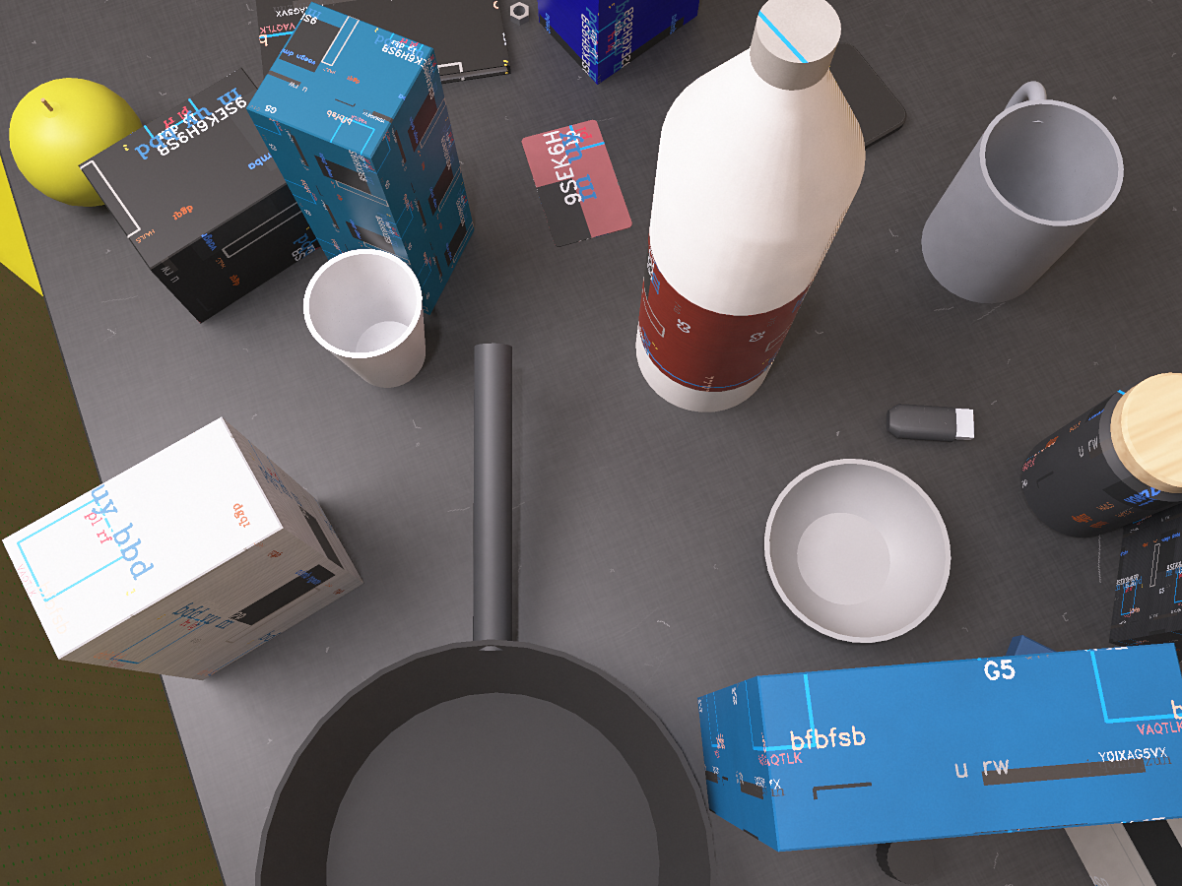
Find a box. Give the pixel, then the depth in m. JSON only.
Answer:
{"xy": [182, 560], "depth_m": 0.450}

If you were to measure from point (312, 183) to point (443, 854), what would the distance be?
375 mm

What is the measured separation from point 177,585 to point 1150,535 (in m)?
0.53

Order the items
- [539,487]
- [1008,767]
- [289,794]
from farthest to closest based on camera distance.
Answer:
[539,487] → [289,794] → [1008,767]

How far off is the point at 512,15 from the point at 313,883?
57.6 cm

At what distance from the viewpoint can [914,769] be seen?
378 mm

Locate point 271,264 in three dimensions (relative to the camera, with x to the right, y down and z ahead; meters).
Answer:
(-0.206, -0.115, 0.661)

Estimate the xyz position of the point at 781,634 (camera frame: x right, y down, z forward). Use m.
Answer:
(0.114, 0.114, 0.612)

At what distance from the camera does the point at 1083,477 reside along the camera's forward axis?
0.56 metres

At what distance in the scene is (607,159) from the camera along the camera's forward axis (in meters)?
0.70

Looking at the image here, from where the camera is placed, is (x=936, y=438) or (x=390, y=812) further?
(x=936, y=438)

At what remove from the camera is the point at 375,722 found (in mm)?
579

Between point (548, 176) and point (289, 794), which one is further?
point (548, 176)

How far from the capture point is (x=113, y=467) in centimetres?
63.9

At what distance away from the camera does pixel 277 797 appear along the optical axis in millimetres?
543

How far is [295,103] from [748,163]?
0.756 feet

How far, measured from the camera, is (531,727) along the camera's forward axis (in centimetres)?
59.3

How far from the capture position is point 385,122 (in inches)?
19.35
